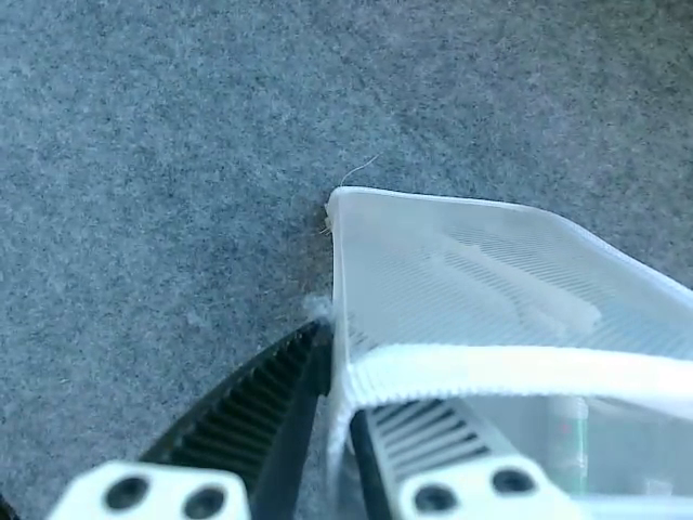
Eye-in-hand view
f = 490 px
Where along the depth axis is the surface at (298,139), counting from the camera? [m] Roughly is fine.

0.31 metres.

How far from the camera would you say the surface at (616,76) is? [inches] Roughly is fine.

13 inches.

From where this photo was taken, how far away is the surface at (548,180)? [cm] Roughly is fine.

31 centimetres.

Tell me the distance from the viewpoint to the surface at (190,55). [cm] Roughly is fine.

32 centimetres.

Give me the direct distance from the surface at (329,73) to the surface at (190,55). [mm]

91 millimetres.

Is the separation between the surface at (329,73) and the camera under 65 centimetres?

Yes.

